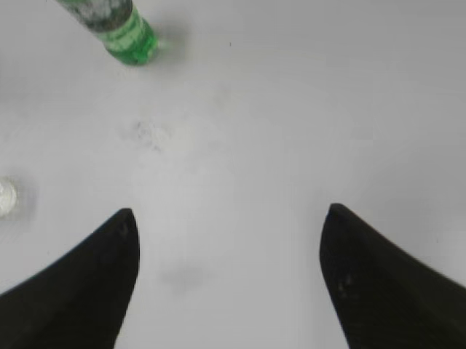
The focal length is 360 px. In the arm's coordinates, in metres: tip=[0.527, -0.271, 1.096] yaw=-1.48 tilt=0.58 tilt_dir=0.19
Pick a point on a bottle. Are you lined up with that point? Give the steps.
Bottle: at (113, 21)
Spot straight below the gripper: (244, 219)
Offset right in the image ≈ -0.125 m
Offset up in the image ≈ 0.199 m
Image right, in the arm's axes = (cos(yaw), sin(yaw)) = (cos(-1.48), sin(-1.48)) = (0.091, -0.996)
Image up, in the arm's axes = (-sin(yaw), cos(yaw)) = (0.996, 0.091)
Move = offset right × image right + offset up × image up = -0.125 × (0.091, -0.996) + 0.199 × (0.996, 0.091) = (0.187, 0.143) m
Goal = tip + move = (0.527, -0.271) + (0.187, 0.143) = (0.714, -0.128) m
Length of the move = √(0.187² + 0.143²) = 0.235 m
Lined up (within 0.02 m)? 0.235 ≥ 0.02, so no
